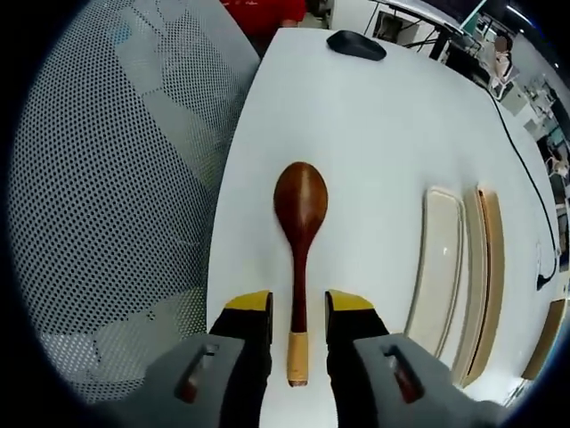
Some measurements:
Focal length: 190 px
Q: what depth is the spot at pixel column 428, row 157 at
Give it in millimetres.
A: 161 millimetres
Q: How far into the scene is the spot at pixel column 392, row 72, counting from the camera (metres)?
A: 0.209 metres
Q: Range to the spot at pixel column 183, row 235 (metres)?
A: 0.141 metres
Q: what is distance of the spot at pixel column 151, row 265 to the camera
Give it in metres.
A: 0.109 metres
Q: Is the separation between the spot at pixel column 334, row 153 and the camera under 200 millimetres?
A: yes
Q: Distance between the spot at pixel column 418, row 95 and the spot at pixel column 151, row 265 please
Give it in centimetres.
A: 36.6 centimetres
